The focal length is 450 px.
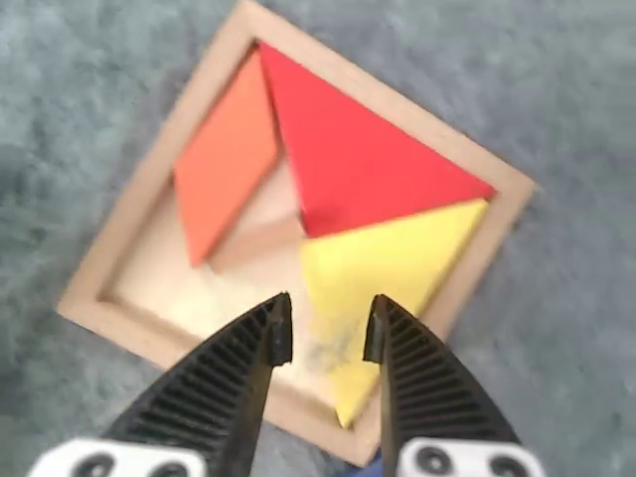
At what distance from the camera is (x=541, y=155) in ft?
0.560

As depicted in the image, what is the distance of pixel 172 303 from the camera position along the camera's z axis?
0.163 meters

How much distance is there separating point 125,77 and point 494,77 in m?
0.133

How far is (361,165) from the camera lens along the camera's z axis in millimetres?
157

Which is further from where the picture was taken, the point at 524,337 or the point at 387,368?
the point at 524,337

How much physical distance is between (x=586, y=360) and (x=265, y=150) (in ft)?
0.482

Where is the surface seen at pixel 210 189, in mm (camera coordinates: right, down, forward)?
(-35, -15, 155)

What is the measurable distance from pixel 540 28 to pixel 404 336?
132 millimetres

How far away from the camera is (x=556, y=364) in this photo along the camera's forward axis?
175mm

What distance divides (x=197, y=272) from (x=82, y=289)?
3.8 centimetres

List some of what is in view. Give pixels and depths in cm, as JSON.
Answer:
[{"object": "square wooden tray", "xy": [388, 108], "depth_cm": 15.7}, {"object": "red triangle", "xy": [357, 158], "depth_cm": 15.7}]

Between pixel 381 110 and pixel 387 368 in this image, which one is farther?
pixel 381 110

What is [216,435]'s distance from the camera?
0.080 meters

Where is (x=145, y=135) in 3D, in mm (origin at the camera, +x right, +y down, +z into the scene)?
(-59, -35, 160)

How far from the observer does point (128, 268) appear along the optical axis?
0.529 feet

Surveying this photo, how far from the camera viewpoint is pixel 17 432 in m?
0.162

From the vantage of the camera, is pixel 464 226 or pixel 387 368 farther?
pixel 464 226

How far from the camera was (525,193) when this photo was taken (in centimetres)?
16.3
